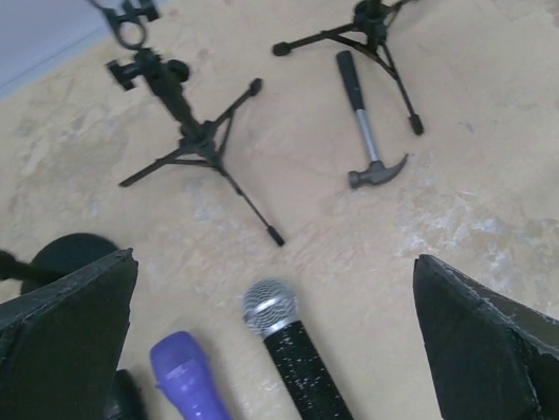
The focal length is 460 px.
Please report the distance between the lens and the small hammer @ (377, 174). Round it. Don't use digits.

forty-six centimetres

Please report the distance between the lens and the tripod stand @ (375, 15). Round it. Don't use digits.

forty-six centimetres

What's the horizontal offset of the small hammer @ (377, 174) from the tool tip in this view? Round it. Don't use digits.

right by nine centimetres

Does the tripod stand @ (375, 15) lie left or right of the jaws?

right

